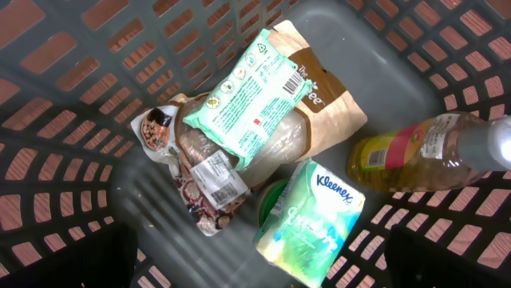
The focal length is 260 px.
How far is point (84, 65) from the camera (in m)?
0.153
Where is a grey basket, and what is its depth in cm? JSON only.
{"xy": [72, 120], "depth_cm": 17.8}
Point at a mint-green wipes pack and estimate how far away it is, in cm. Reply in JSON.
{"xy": [248, 95], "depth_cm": 24.5}
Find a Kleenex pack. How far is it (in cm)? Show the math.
Position in the image: (314, 220)
Edge pixels: (282, 268), (338, 178)
Apparent size = √((338 - 282)² + (268 - 178)²) = 106 px
Physical size ≈ 7.2 cm
Depth = focal length × physical size / apparent size = 260 × 7.2 / 106 = 17.7 cm
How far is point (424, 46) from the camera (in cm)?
28.0
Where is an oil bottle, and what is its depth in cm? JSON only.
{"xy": [422, 152], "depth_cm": 18.3}
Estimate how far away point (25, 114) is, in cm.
14.6
